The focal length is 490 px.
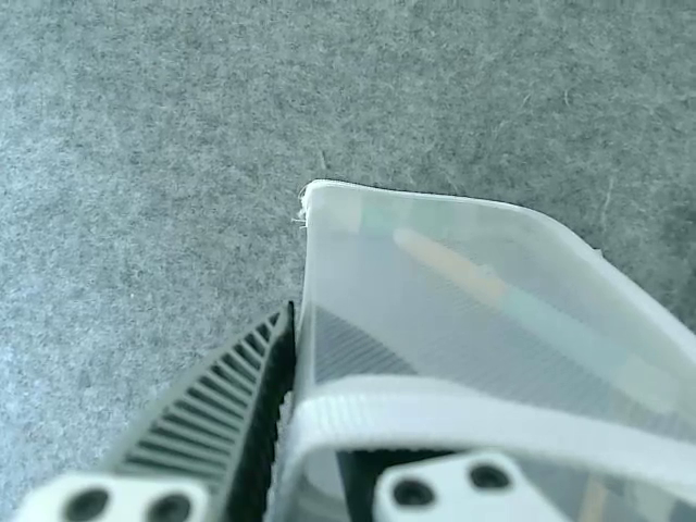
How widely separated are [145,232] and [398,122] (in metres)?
0.17

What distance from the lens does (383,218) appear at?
284 millimetres

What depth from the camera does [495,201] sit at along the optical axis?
0.972ft

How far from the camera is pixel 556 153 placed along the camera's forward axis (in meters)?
0.30

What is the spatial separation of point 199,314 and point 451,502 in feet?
0.76

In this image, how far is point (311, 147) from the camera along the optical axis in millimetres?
302

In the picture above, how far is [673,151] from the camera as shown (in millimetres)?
306

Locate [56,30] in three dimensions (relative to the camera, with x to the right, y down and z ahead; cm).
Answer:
(-18.8, -15.0, 31.7)

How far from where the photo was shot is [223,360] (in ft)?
0.37

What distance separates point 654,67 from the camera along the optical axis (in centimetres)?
31.9

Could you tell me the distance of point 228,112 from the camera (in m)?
0.31

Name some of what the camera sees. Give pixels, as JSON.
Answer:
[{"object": "pouch wall", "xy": [468, 315]}]

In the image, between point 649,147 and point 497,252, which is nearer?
point 497,252

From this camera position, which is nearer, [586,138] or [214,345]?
[214,345]

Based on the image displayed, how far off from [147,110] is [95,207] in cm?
6.8

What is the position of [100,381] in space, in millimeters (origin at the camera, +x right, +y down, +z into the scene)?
(-136, 65, 271)

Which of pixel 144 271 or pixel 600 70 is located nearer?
pixel 144 271

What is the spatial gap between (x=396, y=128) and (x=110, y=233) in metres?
0.18
